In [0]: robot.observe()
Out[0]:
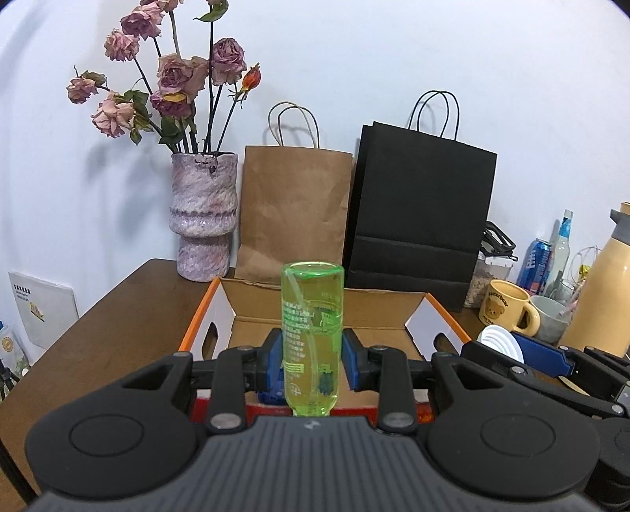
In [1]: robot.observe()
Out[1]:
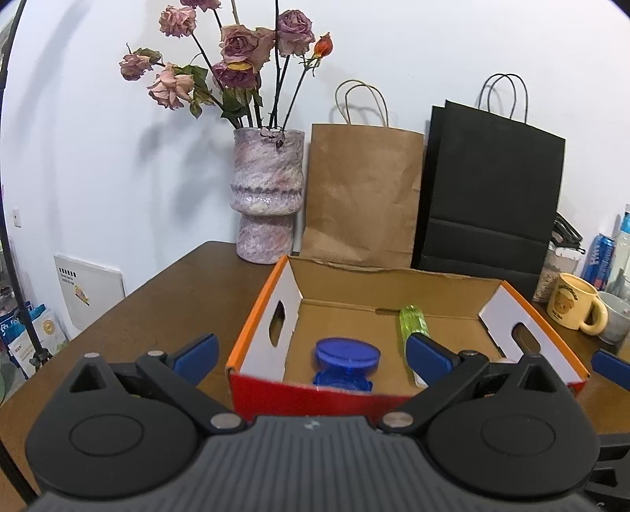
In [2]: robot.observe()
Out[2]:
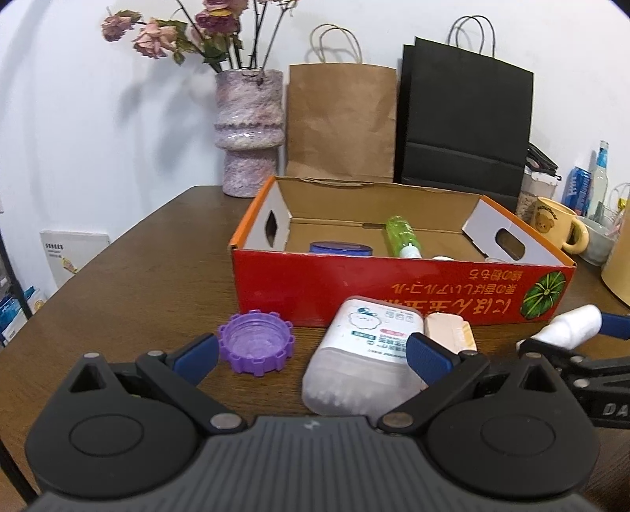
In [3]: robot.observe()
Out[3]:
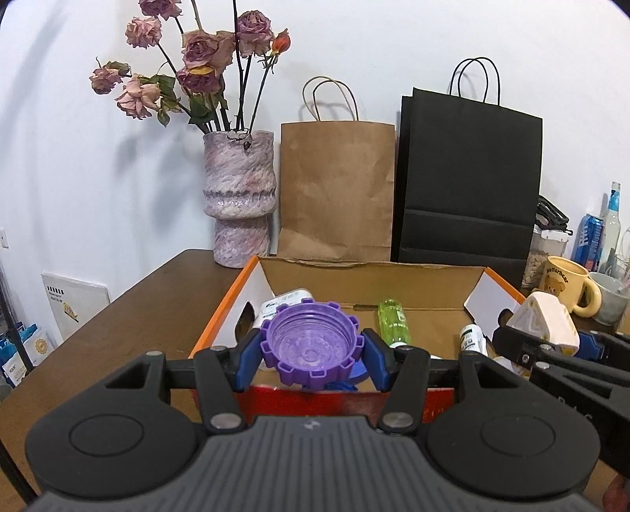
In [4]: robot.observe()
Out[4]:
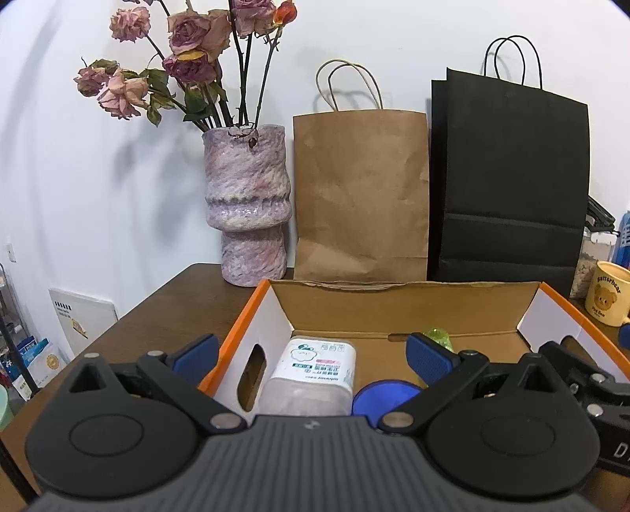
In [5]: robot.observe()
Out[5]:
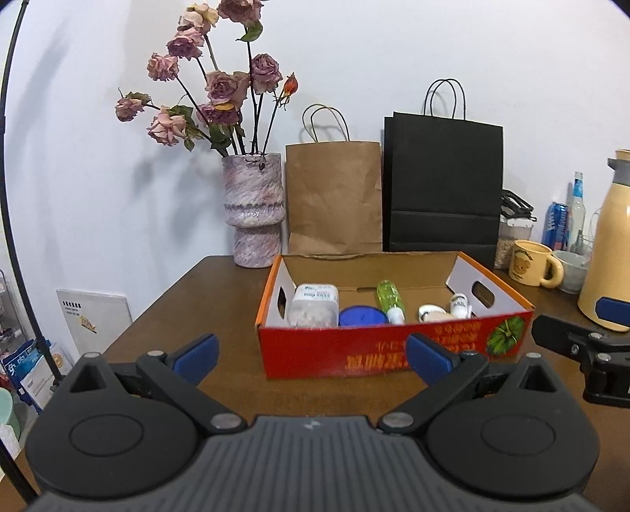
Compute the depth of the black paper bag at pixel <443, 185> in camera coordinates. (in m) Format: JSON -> {"answer_m": 0.543}
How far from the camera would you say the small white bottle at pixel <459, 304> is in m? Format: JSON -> {"answer_m": 0.398}
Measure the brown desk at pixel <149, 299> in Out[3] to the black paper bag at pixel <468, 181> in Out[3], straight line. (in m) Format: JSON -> {"answer_m": 0.538}
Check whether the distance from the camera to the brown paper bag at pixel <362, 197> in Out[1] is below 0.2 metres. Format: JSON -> {"answer": false}
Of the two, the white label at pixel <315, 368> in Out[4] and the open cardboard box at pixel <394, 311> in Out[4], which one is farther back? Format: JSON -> {"answer": "open cardboard box"}
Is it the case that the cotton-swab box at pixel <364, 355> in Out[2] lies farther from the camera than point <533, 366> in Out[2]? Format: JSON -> {"answer": true}
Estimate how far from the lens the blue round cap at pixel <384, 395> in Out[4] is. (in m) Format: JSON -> {"answer_m": 0.219}
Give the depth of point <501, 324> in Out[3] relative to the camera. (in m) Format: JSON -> {"answer_m": 0.305}
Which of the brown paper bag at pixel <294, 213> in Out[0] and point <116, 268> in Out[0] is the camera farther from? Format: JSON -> {"answer": "point <116, 268> in Out[0]"}
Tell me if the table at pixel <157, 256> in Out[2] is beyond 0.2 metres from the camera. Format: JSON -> {"answer": true}
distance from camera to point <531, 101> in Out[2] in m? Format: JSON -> {"answer_m": 0.377}
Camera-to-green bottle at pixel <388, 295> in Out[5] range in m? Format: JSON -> {"answer_m": 0.431}
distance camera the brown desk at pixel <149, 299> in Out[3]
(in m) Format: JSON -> {"answer_m": 0.399}
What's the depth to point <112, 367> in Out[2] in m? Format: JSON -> {"answer_m": 0.079}
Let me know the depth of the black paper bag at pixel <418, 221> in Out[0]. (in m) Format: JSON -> {"answer_m": 0.501}
